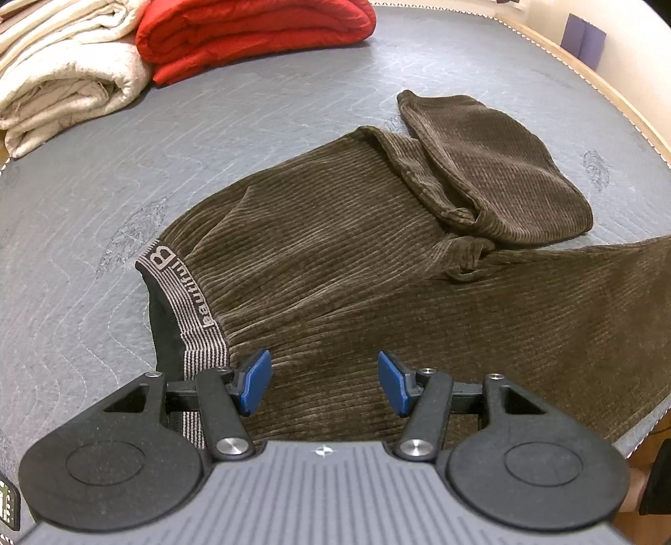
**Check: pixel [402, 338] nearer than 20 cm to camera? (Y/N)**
N

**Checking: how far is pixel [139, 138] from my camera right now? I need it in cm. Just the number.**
50.2

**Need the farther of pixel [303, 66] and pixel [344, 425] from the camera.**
pixel [303, 66]

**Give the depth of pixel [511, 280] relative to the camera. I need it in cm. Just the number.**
29.7

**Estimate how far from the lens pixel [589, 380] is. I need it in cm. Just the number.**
25.1

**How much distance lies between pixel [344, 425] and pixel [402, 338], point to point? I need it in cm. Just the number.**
9.3

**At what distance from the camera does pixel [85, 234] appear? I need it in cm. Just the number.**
38.8

